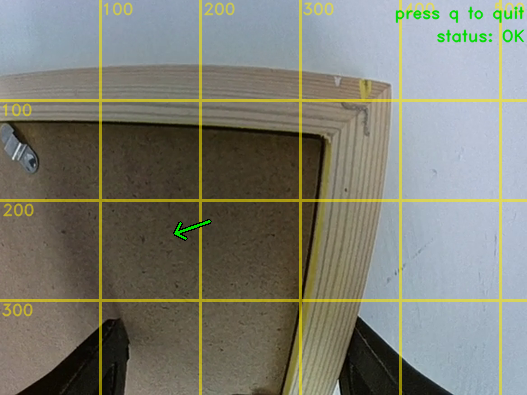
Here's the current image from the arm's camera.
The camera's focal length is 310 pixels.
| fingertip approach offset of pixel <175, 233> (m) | 0.010 |
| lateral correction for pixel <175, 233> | left |
